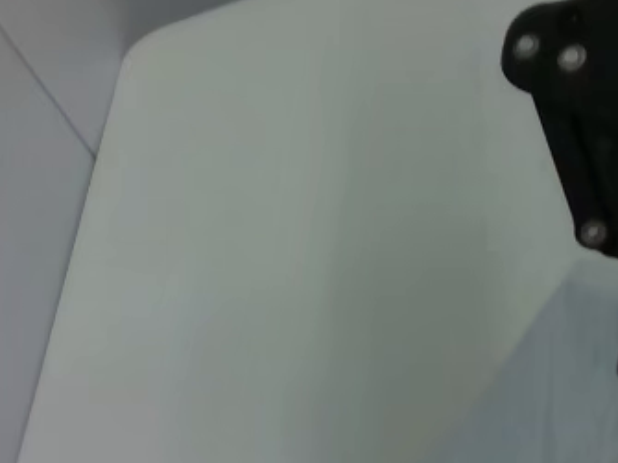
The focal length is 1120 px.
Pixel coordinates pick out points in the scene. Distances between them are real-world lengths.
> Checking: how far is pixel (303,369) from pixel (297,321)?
Straight line: 2.6 cm.
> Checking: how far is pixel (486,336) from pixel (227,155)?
Straight line: 20.5 cm.
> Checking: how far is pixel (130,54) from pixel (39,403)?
Straight line: 25.5 cm.
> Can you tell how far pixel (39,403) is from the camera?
Approximately 55.9 cm.
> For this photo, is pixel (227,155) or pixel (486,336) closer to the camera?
Pixel (486,336) is closest.
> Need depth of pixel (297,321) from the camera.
Its depth is about 50.7 cm.
